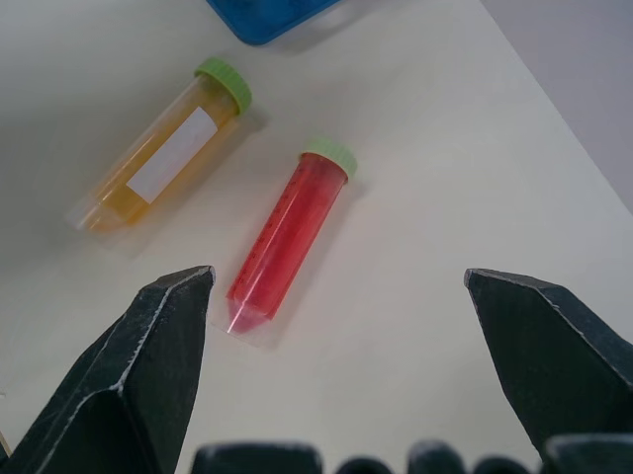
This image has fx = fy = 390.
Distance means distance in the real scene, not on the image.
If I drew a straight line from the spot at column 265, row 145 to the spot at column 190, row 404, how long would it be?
Approximately 0.178 m.

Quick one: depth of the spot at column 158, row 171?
Approximately 0.205 m.

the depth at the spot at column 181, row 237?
Approximately 0.213 m.

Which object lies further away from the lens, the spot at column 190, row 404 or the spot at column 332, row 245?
The spot at column 332, row 245.

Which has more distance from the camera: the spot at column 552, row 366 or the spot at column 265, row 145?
The spot at column 265, row 145.

